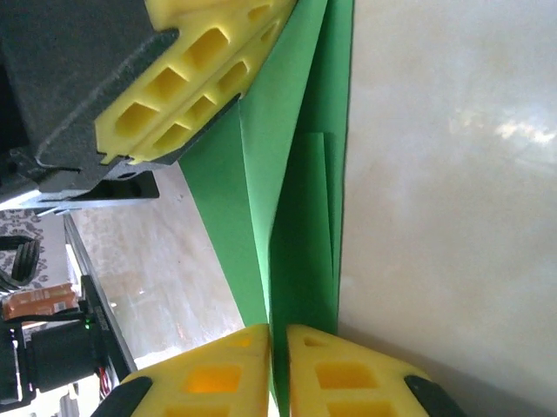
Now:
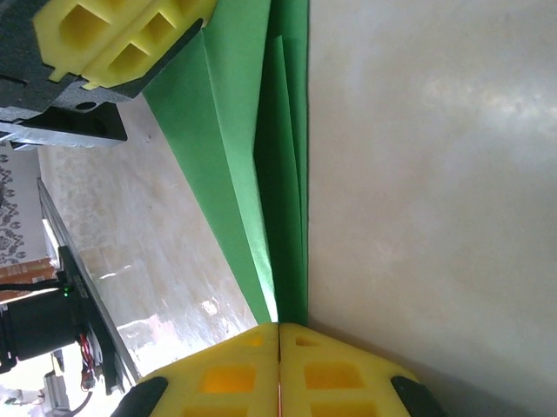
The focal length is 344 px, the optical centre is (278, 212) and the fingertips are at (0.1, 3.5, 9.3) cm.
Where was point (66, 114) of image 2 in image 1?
[108, 183]
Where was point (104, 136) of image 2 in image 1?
[138, 197]
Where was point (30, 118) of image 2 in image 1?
[78, 195]
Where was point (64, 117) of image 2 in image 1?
[106, 187]
